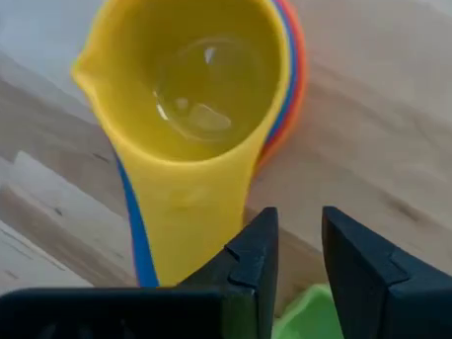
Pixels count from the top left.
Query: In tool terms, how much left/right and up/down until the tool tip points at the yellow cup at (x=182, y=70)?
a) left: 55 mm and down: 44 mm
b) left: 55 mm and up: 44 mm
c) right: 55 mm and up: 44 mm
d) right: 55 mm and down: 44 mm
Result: b) left: 55 mm and up: 44 mm
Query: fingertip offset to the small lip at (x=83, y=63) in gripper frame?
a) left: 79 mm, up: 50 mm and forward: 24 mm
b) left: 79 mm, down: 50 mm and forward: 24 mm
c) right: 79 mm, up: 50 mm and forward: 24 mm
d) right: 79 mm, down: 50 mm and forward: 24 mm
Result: a) left: 79 mm, up: 50 mm and forward: 24 mm
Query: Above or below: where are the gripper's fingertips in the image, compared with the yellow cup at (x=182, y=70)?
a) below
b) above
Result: a) below
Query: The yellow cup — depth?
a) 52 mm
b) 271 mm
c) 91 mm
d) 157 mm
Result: d) 157 mm
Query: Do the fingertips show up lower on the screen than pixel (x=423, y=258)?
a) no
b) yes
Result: a) no
